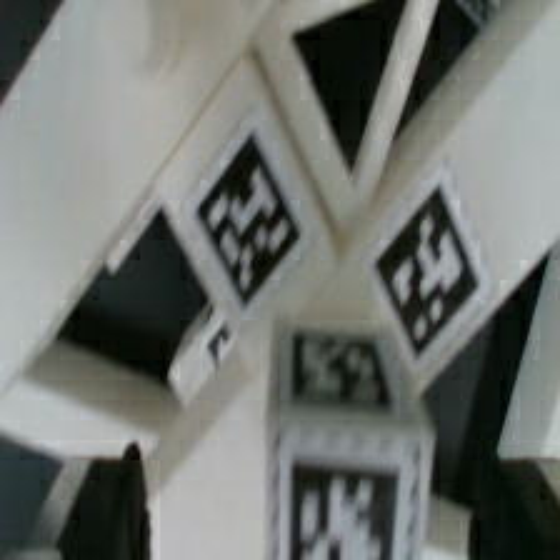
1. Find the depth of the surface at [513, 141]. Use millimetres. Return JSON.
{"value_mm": 101}
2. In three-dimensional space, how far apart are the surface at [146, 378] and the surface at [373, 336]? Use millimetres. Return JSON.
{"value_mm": 165}
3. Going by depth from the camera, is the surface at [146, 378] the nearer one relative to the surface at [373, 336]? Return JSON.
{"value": false}
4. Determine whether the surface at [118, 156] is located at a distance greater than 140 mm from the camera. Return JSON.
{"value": false}
